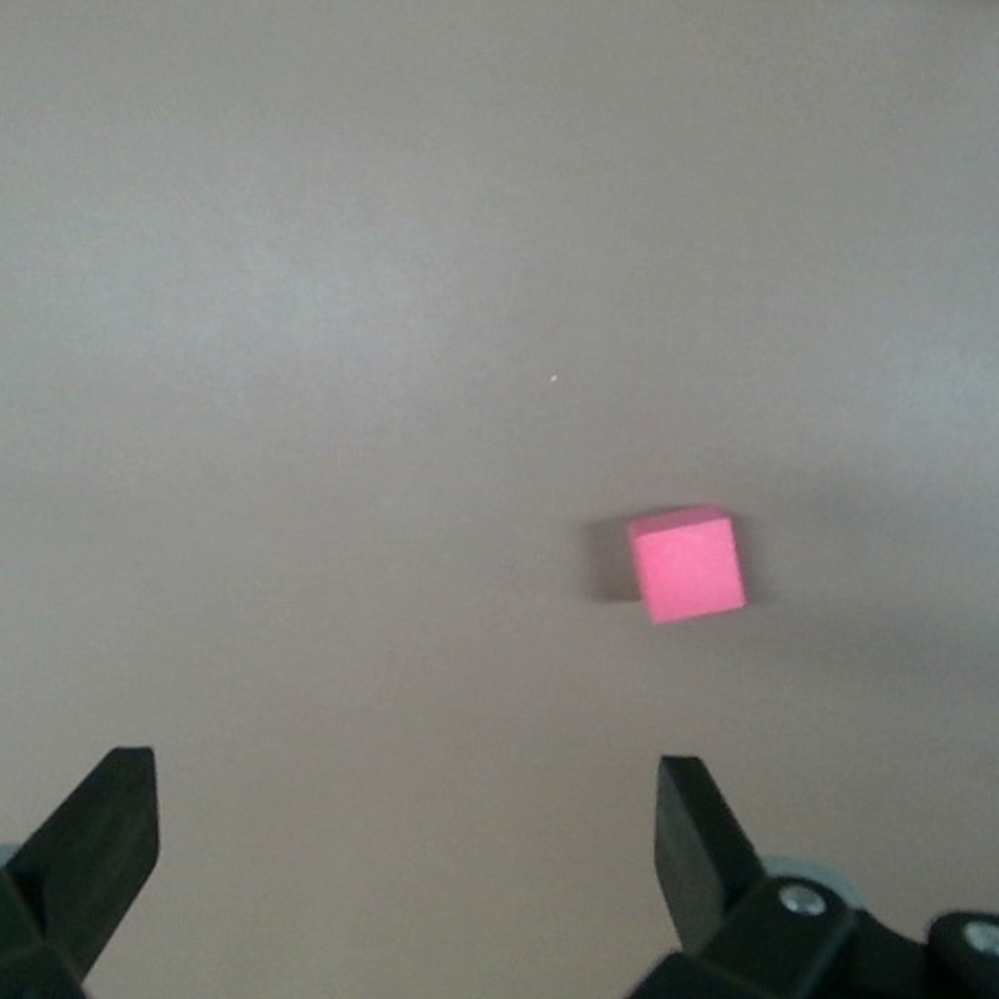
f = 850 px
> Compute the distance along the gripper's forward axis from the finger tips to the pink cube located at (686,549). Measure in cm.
38.0 cm along the approach axis.
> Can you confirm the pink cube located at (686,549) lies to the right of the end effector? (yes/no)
yes
